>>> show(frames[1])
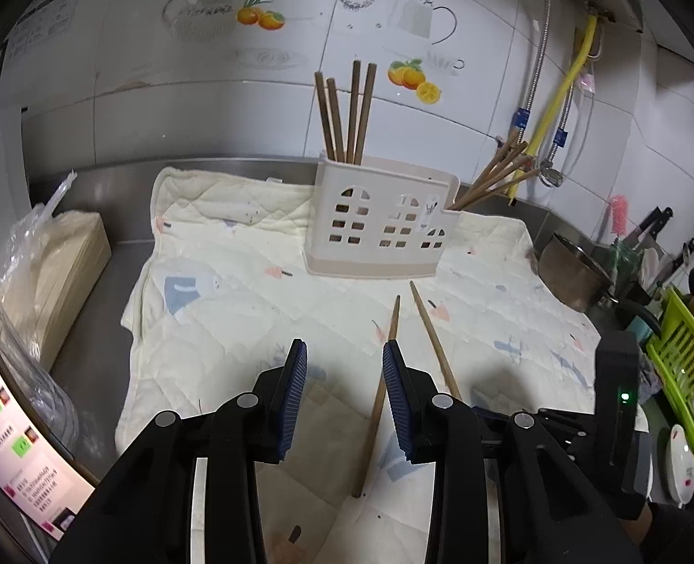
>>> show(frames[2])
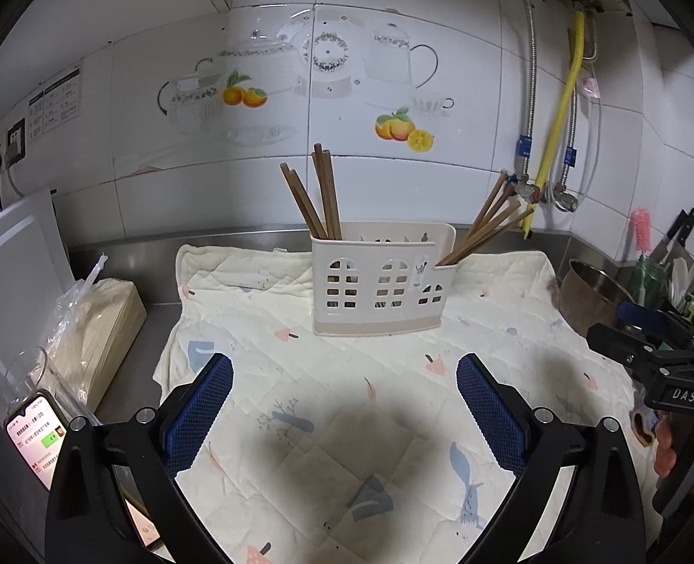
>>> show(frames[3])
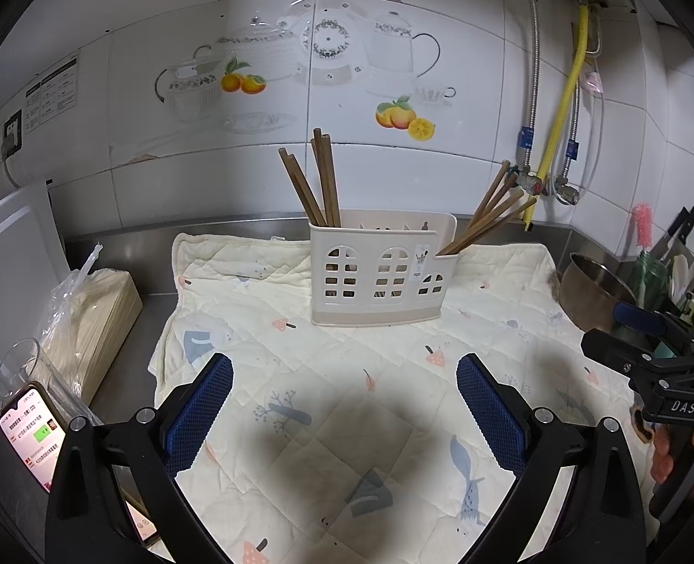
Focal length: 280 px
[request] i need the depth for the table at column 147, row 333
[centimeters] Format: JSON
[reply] {"answer_cm": 33.2}
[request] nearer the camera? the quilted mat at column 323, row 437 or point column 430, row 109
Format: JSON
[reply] {"answer": "quilted mat at column 323, row 437"}
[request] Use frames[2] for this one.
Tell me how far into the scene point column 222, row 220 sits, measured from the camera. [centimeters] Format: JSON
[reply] {"answer_cm": 40.0}
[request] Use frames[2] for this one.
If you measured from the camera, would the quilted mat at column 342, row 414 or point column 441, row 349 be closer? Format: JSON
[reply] {"answer": "quilted mat at column 342, row 414"}
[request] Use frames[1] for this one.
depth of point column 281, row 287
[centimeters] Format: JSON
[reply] {"answer_cm": 30.9}
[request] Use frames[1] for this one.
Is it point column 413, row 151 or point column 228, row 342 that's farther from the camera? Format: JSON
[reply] {"answer": "point column 413, row 151"}
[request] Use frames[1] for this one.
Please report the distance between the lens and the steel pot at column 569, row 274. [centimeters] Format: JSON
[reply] {"answer_cm": 40.4}
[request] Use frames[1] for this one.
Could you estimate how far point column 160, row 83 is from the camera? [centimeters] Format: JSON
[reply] {"answer_cm": 23.2}
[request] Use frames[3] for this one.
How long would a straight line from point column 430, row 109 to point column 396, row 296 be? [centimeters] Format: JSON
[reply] {"answer_cm": 29.3}
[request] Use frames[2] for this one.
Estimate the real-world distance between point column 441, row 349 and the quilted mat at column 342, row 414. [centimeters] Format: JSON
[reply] {"answer_cm": 16.9}
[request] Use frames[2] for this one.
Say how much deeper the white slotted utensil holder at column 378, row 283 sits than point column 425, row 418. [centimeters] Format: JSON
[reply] {"answer_cm": 7.1}
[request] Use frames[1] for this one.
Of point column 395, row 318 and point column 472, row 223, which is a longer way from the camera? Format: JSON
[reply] {"answer": "point column 472, row 223"}
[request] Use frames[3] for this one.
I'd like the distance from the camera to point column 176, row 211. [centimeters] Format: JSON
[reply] {"answer_cm": 37.3}
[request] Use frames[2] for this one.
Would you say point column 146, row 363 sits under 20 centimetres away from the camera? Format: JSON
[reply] {"answer": false}
